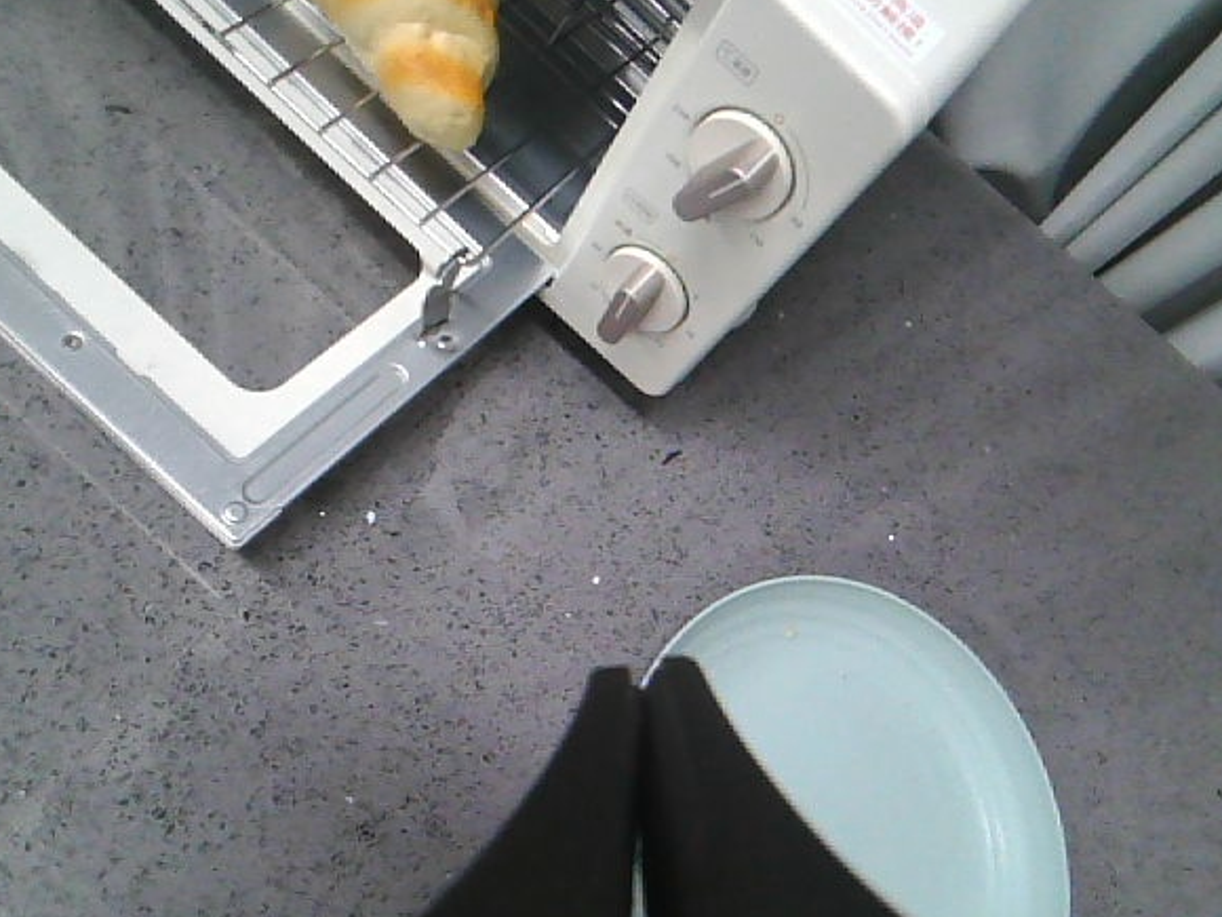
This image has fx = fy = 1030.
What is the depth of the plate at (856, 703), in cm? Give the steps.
True size ≈ 17.9 cm
Edges: (732, 596), (1067, 904)
Apparent size = √((1067 - 732)² + (904 - 596)²) = 455 px
Depth = focal length × true size / apparent size = 1030 × 17.9 / 455 = 40.5 cm
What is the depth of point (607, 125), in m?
0.483
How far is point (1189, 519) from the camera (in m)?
0.572
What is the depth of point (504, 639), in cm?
39.1
